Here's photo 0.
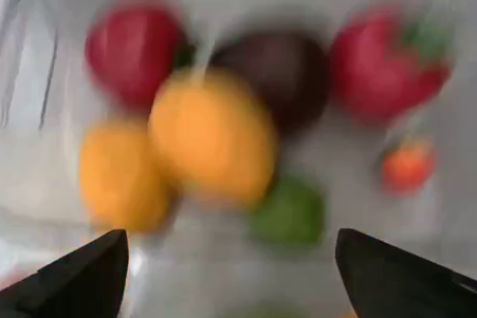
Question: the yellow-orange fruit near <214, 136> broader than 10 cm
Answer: No

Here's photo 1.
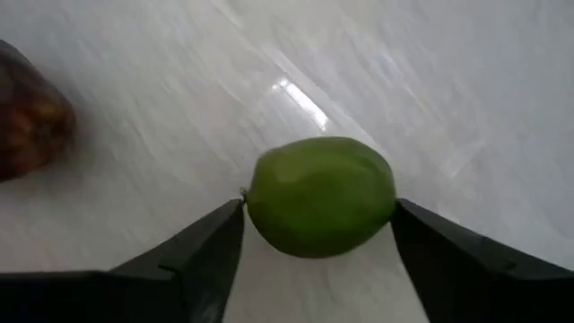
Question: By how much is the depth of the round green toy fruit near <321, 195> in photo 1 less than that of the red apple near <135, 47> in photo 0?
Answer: 9.6 cm

